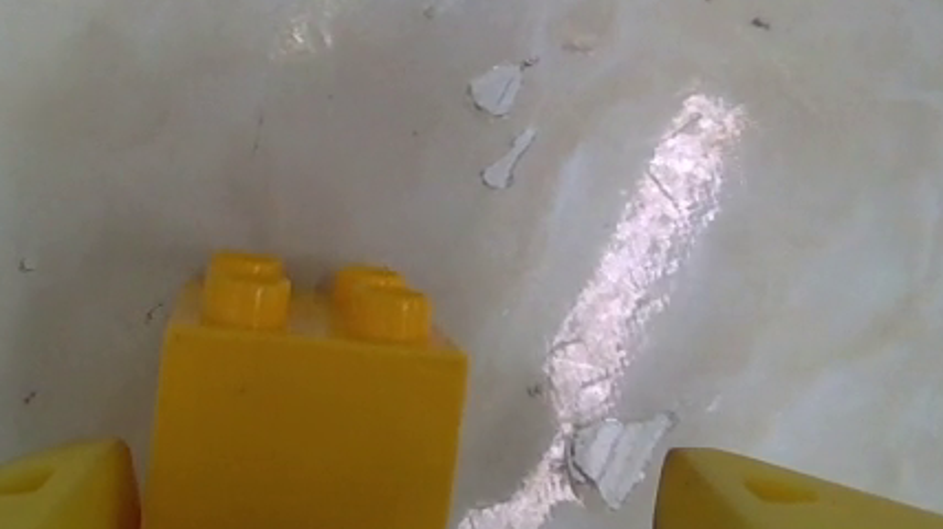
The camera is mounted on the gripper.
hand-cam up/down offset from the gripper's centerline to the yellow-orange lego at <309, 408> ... Up: 1.1cm.
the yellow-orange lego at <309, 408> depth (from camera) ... 9.0cm.
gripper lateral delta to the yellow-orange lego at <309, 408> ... Left: 0.9cm.
